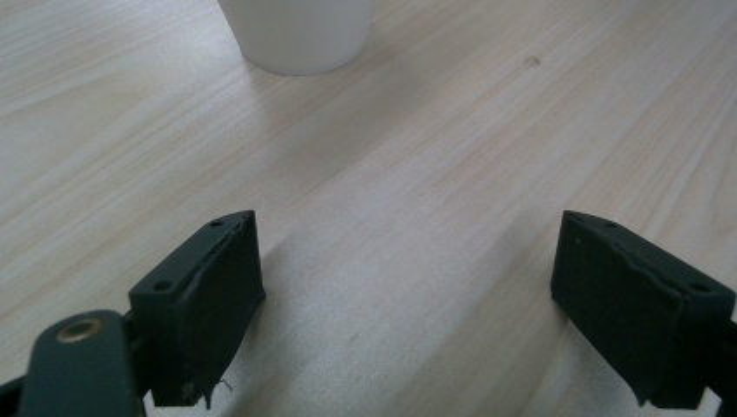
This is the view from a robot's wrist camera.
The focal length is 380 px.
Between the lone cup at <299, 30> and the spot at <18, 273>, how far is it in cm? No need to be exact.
11

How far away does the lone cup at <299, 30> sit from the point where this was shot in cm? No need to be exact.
13

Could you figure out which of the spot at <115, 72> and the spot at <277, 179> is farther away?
spot at <115, 72>

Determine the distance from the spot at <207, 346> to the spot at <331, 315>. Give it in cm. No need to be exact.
4

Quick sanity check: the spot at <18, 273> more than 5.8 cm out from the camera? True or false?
True

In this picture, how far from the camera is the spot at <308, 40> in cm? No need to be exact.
13

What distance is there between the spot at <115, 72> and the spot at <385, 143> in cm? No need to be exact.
11

